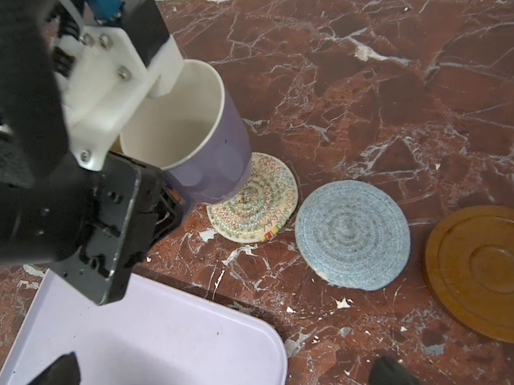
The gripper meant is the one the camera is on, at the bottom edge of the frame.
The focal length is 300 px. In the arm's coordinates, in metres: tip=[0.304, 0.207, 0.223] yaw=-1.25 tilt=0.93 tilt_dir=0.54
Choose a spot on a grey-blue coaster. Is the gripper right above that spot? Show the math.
Grey-blue coaster: at (351, 226)
Spot straight below the gripper: (283, 356)
Offset right in the picture ≈ 0.076 m
Offset up in the picture ≈ 0.112 m
Picture right, in the arm's axes = (cos(yaw), sin(yaw)) = (cos(-1.25), sin(-1.25)) = (0.315, -0.949)
Picture up, in the arm's axes = (-sin(yaw), cos(yaw)) = (0.949, 0.315)
Move = offset right × picture right + offset up × picture up = 0.076 × (0.315, -0.949) + 0.112 × (0.949, 0.315) = (0.130, -0.037) m
New position = tip + move = (0.304, 0.207) + (0.130, -0.037) = (0.434, 0.170) m
Length of the move = √(0.130² + (-0.037)²) = 0.135 m
Lined up (within 0.02 m)? 0.135 ≥ 0.02, so no
